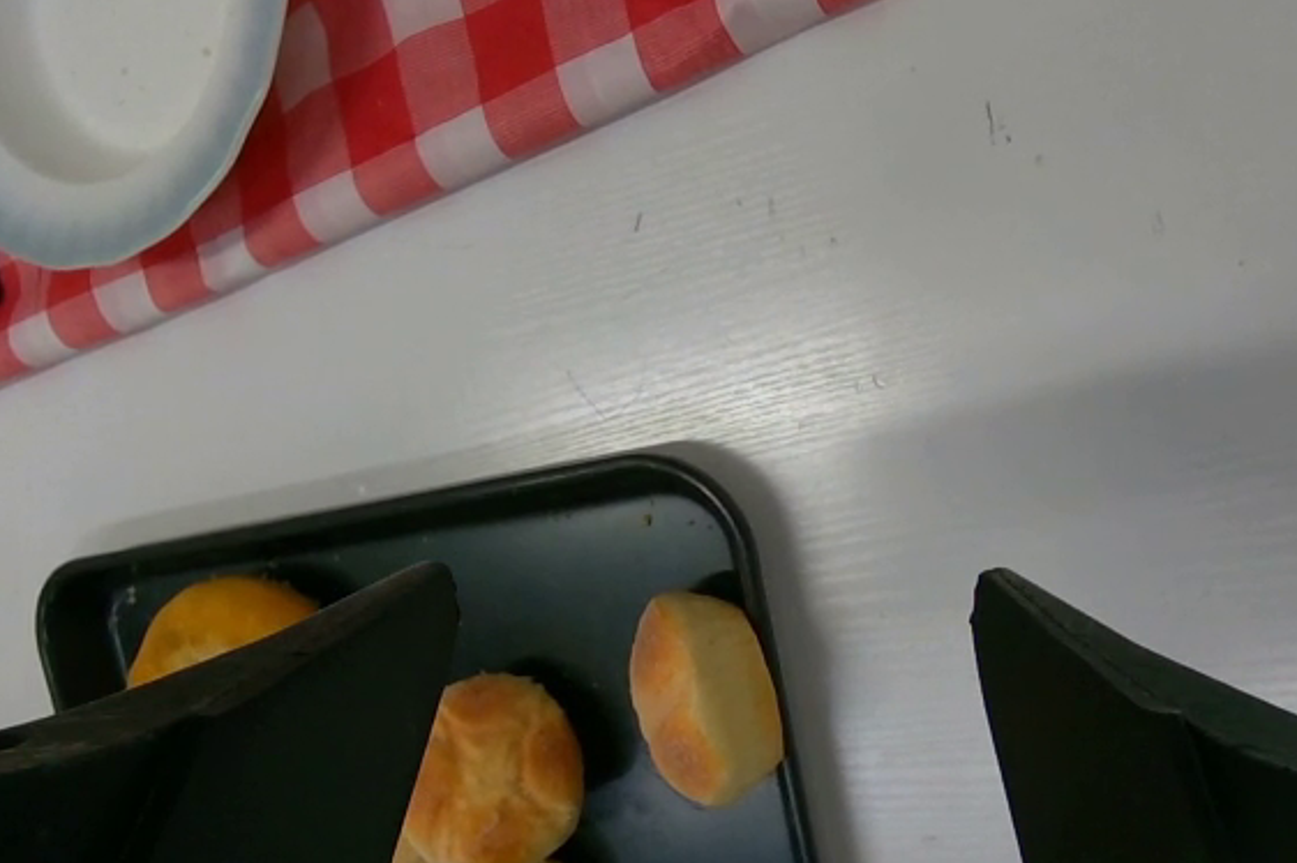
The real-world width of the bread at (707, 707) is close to 4.2 centimeters.
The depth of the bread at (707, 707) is 25.9 centimeters.
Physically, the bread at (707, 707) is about 6.3 centimeters in length.
